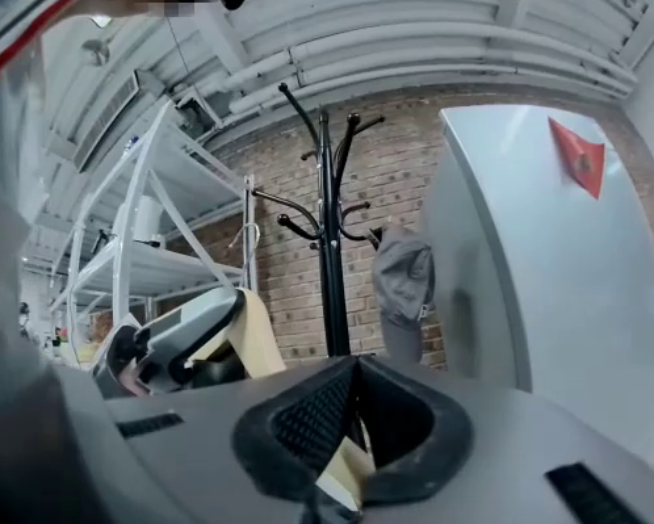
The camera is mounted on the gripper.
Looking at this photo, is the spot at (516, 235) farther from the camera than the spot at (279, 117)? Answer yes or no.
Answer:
no
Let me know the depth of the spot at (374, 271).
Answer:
34.8 cm
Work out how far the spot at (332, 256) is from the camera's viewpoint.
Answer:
42.6 cm
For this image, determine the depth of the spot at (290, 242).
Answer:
105.0 cm
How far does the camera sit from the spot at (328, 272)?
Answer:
42.9 cm
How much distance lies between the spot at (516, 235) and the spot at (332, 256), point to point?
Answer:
34.1 cm
